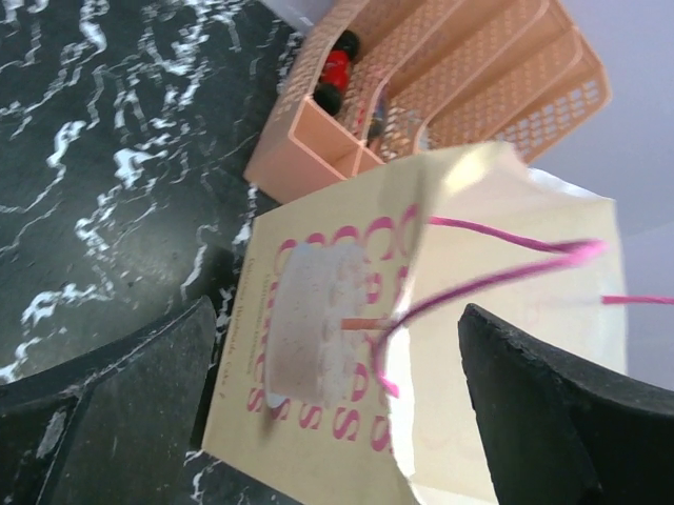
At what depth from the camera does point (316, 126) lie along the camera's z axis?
492 millimetres

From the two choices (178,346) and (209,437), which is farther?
(209,437)

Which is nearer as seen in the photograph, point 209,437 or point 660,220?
point 209,437

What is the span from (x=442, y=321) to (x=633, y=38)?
0.55 metres

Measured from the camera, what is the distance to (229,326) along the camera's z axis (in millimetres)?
404

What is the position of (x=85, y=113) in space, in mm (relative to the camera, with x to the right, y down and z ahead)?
(-223, -124, 404)

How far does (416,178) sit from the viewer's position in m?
0.25

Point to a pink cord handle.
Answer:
(523, 271)

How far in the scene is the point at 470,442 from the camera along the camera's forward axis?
307 mm

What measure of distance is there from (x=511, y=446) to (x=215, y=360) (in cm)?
34.0

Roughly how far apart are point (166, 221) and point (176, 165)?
62mm

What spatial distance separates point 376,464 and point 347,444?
0.03 meters

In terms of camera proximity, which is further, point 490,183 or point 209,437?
point 209,437

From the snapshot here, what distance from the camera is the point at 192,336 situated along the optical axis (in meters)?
0.13

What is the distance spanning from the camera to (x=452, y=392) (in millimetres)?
323

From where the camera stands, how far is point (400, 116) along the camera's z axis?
68.4cm

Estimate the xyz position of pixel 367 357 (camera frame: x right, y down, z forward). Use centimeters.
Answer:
(1.7, 5.8, 25.2)

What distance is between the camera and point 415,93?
0.69 meters
